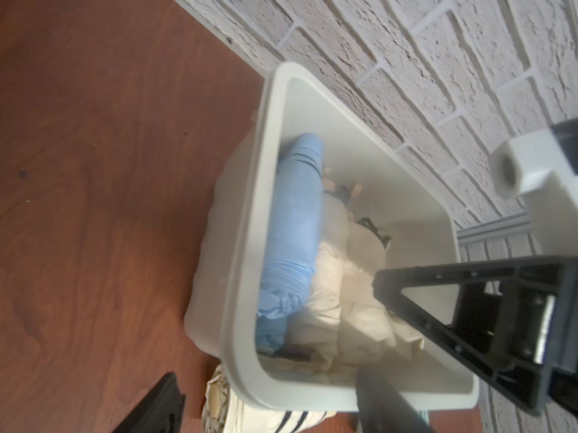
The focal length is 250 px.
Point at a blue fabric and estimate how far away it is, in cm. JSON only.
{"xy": [294, 223], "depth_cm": 16.6}
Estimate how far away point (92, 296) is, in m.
0.205
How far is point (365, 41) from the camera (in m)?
0.375
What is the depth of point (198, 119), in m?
0.306
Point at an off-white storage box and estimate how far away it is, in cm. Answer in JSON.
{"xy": [403, 205], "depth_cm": 33.2}
